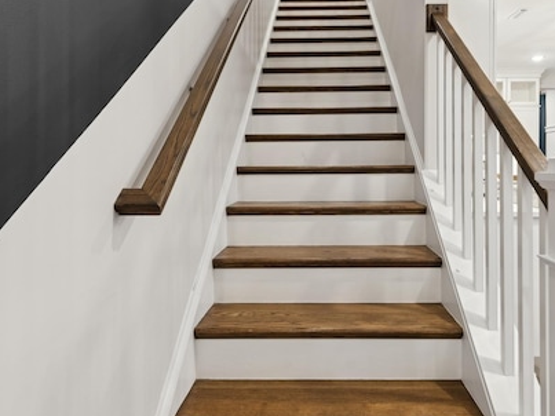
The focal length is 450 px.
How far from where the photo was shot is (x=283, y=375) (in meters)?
1.58

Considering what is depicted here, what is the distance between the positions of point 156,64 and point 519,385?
4.43 ft

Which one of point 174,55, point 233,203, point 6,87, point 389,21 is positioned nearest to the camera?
point 6,87

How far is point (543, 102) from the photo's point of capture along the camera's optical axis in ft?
27.2

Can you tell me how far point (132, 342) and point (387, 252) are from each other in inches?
41.0

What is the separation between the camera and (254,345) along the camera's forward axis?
158 cm

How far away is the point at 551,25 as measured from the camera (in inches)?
208

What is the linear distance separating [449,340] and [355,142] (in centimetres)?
124

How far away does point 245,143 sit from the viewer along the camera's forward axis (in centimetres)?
248

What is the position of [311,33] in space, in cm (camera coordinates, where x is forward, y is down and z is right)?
(392, -157, 31)

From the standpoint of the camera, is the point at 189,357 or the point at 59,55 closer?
the point at 59,55

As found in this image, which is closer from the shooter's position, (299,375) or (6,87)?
(6,87)

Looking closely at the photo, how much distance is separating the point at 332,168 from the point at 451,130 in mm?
609

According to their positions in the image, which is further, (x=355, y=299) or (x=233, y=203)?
(x=233, y=203)

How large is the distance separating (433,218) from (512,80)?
7.73 metres

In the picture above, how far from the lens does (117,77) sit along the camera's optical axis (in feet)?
3.51

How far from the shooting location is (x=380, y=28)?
3.58m

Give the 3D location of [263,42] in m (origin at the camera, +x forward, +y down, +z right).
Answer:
(3.43, -1.30, -0.10)

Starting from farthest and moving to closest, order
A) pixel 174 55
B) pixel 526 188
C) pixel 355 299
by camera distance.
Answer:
pixel 355 299
pixel 174 55
pixel 526 188

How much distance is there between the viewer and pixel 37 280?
822 millimetres

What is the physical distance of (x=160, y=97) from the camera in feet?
4.32

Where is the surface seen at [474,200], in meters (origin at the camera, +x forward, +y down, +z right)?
(1.57, -0.03, 0.72)

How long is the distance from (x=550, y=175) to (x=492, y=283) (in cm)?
58
